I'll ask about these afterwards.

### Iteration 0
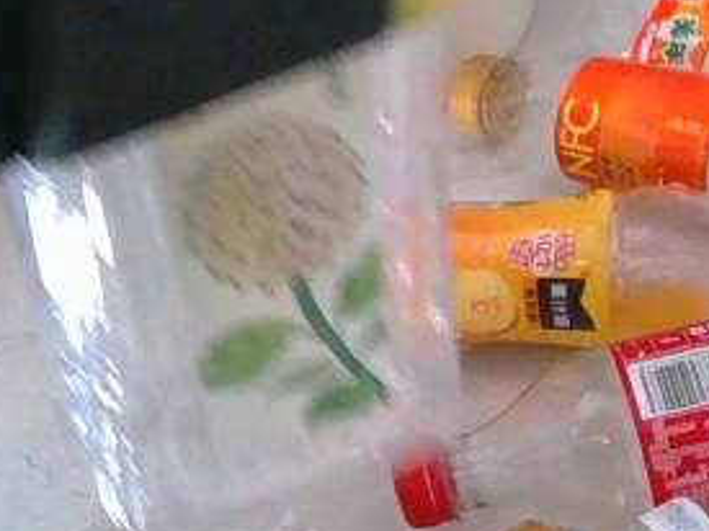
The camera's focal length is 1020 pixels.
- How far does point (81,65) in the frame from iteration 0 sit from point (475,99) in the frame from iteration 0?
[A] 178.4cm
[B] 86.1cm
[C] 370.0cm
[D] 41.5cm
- D

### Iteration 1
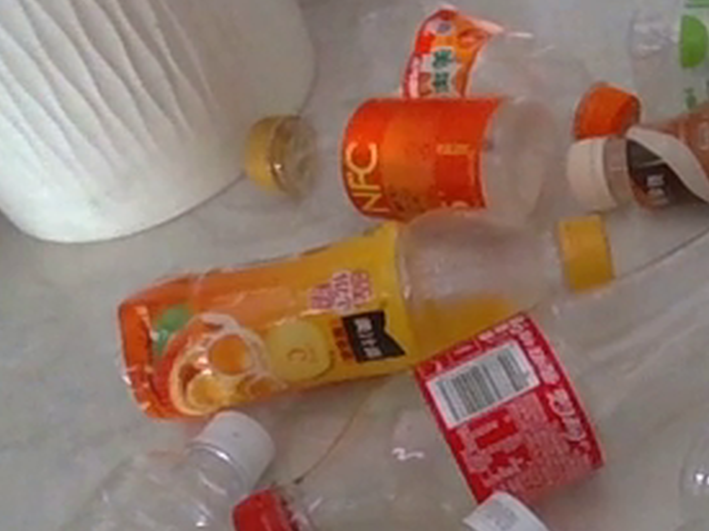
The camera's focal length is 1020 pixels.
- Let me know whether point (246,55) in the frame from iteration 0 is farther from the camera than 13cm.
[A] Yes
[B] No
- B
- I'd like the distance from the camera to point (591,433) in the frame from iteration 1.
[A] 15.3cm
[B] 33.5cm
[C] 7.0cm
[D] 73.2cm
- B
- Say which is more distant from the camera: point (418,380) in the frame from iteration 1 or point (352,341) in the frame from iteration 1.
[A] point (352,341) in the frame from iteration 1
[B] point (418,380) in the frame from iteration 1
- A
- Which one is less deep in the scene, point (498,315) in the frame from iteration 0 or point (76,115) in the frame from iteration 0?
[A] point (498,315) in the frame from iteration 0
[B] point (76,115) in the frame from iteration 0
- B
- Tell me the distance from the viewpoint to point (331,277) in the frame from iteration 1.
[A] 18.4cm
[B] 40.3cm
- B
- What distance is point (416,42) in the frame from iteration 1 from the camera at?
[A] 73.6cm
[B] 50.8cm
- B
